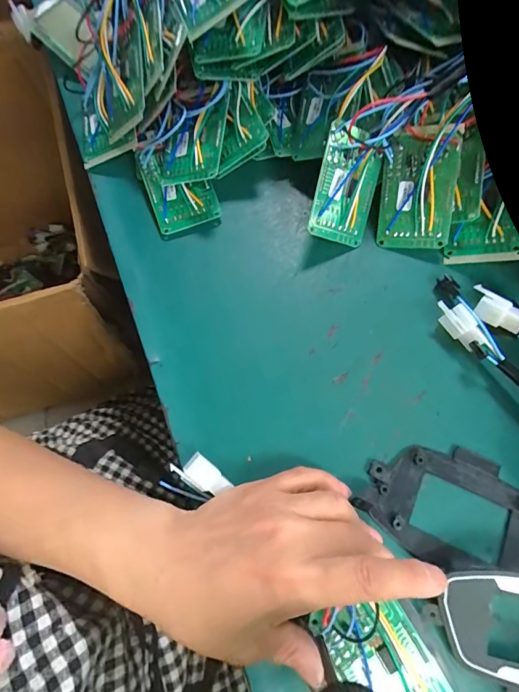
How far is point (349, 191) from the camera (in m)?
0.27
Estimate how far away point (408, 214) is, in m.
0.27
